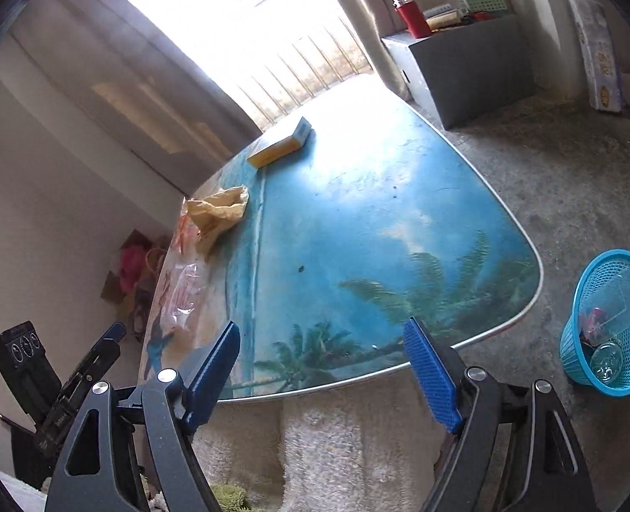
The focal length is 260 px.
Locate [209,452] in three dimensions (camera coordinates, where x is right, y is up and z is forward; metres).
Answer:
(-0.131, -0.240, 0.230)

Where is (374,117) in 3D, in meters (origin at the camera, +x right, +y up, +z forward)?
(0.085, 0.202, 0.332)

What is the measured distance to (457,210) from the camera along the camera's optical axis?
7.27 inches

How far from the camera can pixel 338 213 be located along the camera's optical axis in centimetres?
26.7

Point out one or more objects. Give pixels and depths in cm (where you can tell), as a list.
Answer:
- red flask (408, 9)
- blue mesh basket (612, 315)
- grey cabinet (461, 67): 66.3 cm

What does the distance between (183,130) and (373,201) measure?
1.237 meters

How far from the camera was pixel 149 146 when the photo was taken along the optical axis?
113.8cm

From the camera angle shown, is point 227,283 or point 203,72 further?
point 203,72

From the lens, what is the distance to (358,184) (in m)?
0.272

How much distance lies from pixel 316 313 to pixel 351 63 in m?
2.292

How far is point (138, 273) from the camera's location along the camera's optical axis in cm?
118.9

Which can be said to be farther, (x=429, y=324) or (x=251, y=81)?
(x=251, y=81)

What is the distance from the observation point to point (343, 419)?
173mm

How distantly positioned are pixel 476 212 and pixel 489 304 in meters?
0.076

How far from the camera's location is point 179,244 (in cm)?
51.5

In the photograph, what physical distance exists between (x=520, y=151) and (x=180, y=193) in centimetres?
171.3

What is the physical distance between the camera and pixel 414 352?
9.6cm

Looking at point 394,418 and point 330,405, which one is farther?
point 330,405
